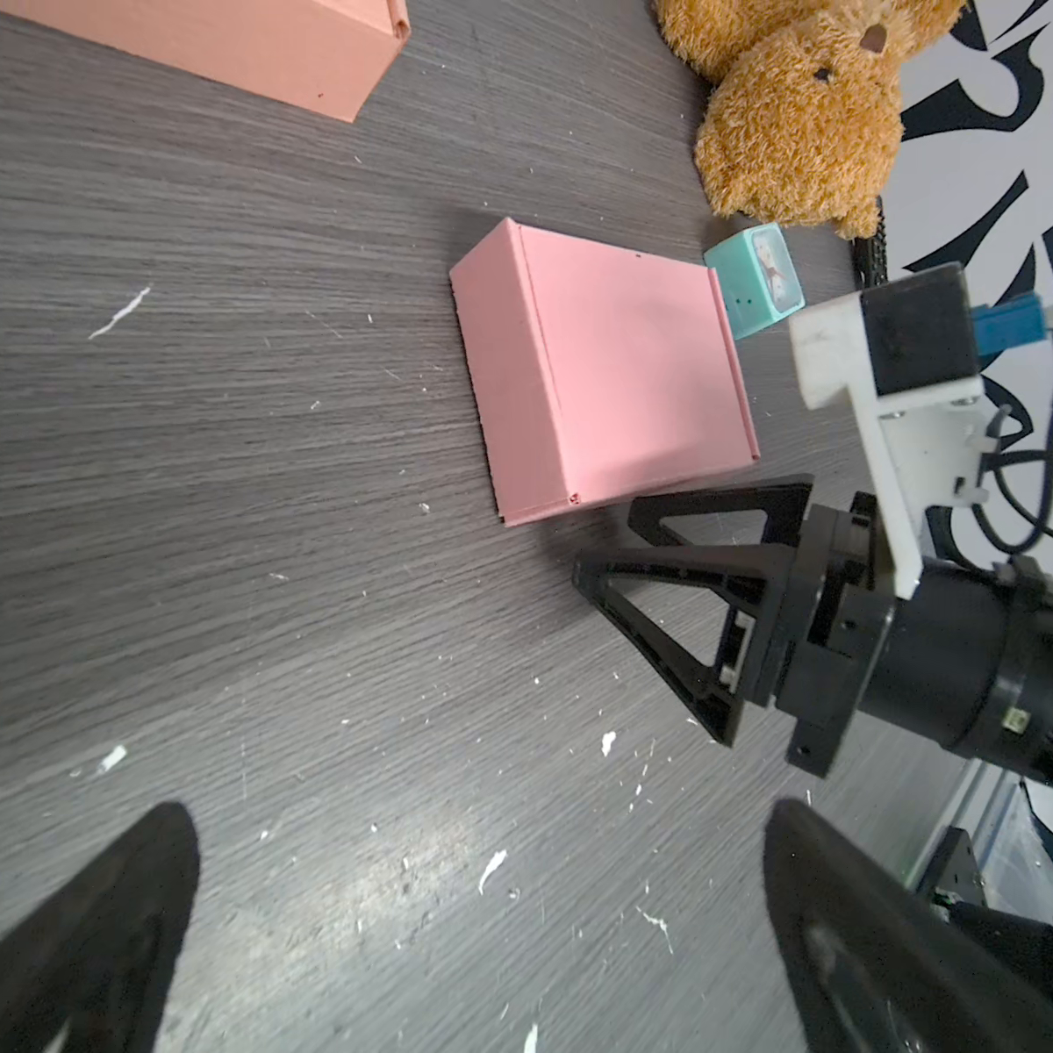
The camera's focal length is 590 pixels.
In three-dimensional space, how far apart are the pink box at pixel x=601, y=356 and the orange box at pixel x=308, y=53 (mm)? 146 mm
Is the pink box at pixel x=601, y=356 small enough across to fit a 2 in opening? no
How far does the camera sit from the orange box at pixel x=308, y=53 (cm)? 20.2 cm
